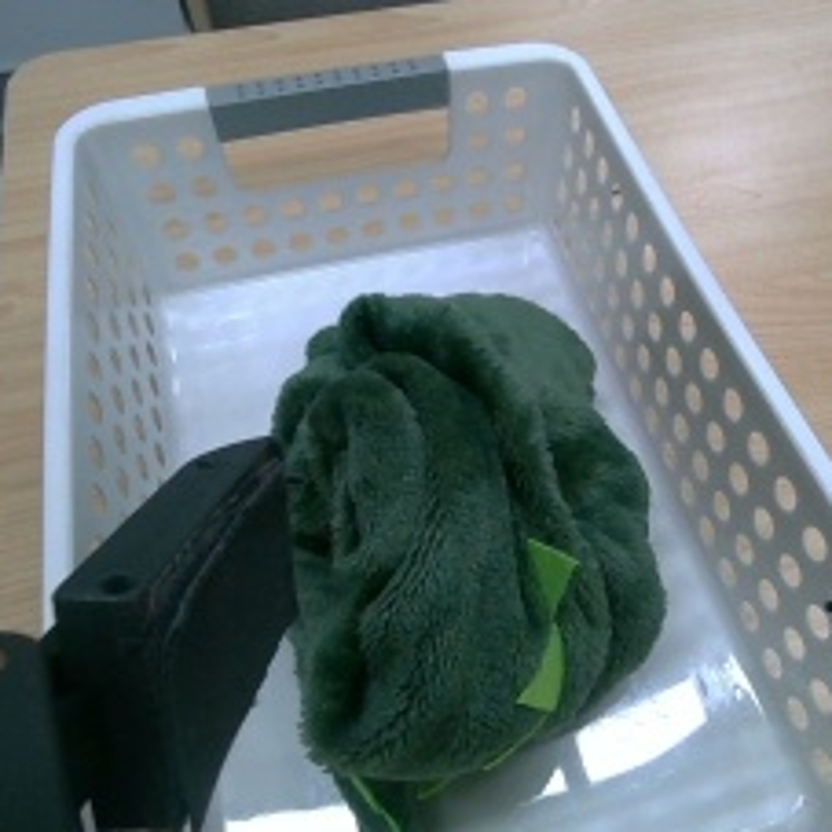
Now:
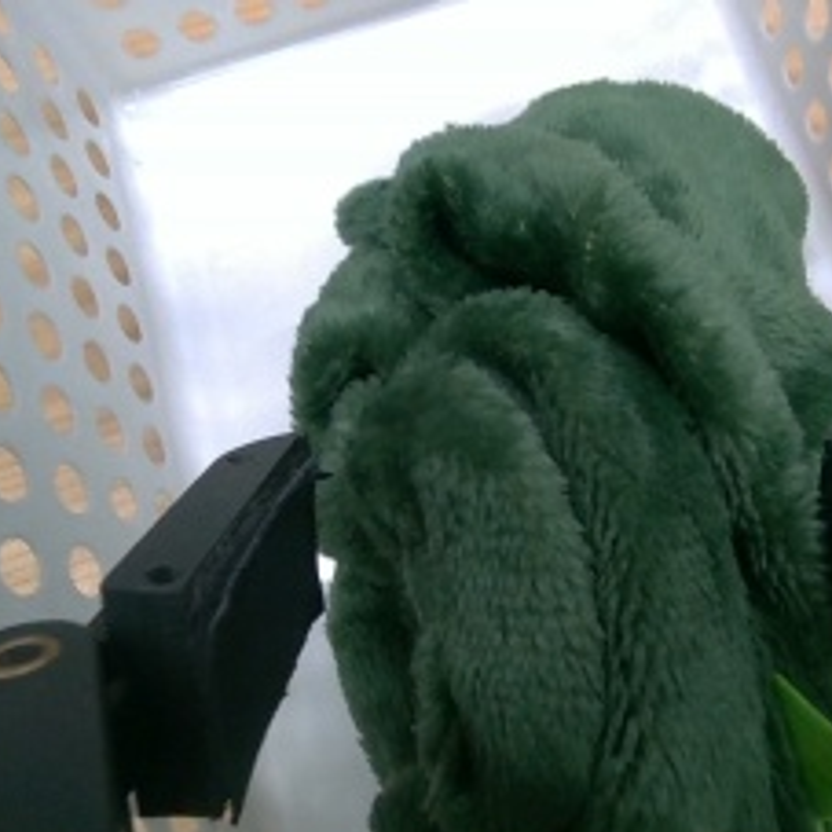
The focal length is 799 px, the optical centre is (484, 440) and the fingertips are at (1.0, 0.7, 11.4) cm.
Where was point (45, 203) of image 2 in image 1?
[123, 334]
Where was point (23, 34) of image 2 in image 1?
[123, 245]
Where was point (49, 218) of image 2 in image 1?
[125, 344]
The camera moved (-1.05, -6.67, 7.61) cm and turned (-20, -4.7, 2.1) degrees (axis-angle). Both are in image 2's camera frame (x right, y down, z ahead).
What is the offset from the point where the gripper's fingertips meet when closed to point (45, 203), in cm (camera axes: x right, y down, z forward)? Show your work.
Same point in image 1: (123, 334)
Lens distortion: small
Without the rotation = (123, 334) rotated by (20, 4.7, -2.1) degrees = (155, 47)
Disparity in y = 47 - 203 = -156 px
Pixels from centre = 47 - 440 = -393 px
Depth = (focal length × move down - pixels from centre × move ahead) / disparity = (799 × (-6.67) - (-393) × 7.61) / (-156) = (-5329.33 - (-2990.73)) / (-156) = -2338.6 / (-156) = 15.0 cm
Right of the camera = (x - centre x) × depth / focal length = (45 - 484) × 15.0 / 799 = -8.2 cm
Down from the camera = (y - centre y) × depth / focal length = (203 - 440) × 15.0 / 799 = -4.4 cm
Offset = (right, down, depth) - fingertips = (-8.2, -4.4, 15.0) - (1.0, 0.7, 11.4) = (-9.2, -5.1, 3.6) cm
Would the fingertips close on that exact spot? no
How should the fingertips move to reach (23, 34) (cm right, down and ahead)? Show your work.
Same point in image 1: (123, 245)
Lens distortion: small
Without the rotation = (123, 245) rotated by (20, 4.7, -2.1) degrees = (136, -63)
Disparity in x = 136 - 23 = 113 px
Pixels from centre = 136 - 484 = -348 px
Depth = (focal length × move right - pixels from centre × move ahead) / disparity = (799 × (-1.05) - (-348) × 7.61) / 113 = (-838.95 - (-2648.28)) / 113 = 1809.33 / 113 = 16.0 cm
Right of the camera = (x - centre x) × depth / focal length = (23 - 484) × 16.0 / 799 = -9.2 cm
Down from the camera = (y - centre y) × depth / focal length = (34 - 440) × 16.0 / 799 = -8.1 cm
Offset = (right, down, depth) - fingertips = (-9.2, -8.1, 16.0) - (1.0, 0.7, 11.4) = (-10.2, -8.8, 4.6) cm
Would the fingertips close on that exact spot? no
